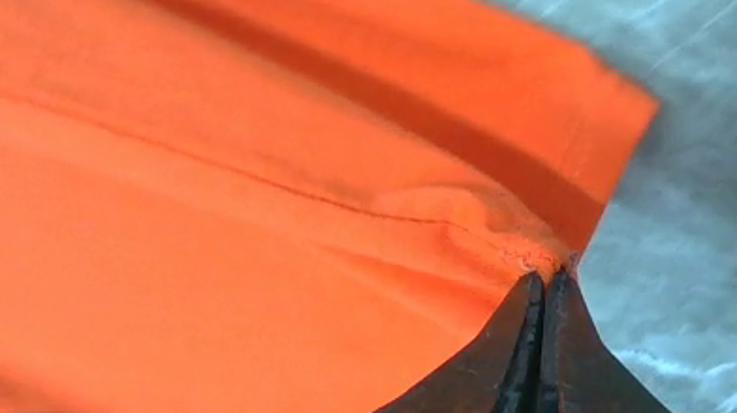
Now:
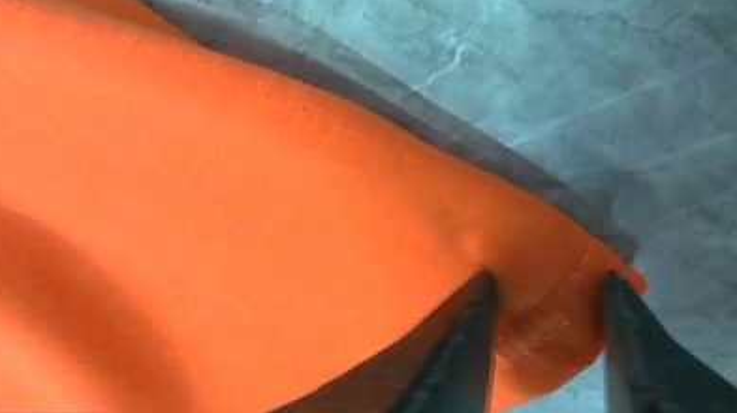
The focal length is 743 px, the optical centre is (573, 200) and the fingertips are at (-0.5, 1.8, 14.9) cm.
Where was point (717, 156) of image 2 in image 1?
[686, 0]
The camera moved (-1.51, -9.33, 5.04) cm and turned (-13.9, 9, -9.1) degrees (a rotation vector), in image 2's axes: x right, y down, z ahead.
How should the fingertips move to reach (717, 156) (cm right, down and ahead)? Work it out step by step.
Match in image 1: (686, 0)
Lens distortion: small
With the camera's turn undone = (686, 0) rotated by (13.9, -9, 9.1) degrees = (621, -192)
Parallax in y = -192 − 156 = -348 px
Pixels from centre = -192 − 200 = -392 px
Depth = (focal length × move down − pixels from centre × move ahead) ÷ parallax = (743 × (-9.33) − (-392) × 5.04) ÷ (-348) = (-6932.19 − (-1975.68)) ÷ (-348) = -4956.51 ÷ (-348) = 14.2 cm
Right of the camera = (x − centre x) × depth ÷ focal length = (717 − 573) × 14.2 ÷ 743 = 2.8 cm
Down from the camera = (y − centre y) × depth ÷ focal length = (156 − 200) × 14.2 ÷ 743 = -0.8 cm
Offset = (right, down, depth) − fingertips = (2.8, -0.8, 14.2) − (-0.5, 1.8, 14.9) = (3.3, -2.6, -0.7) cm
Between the fingers? no
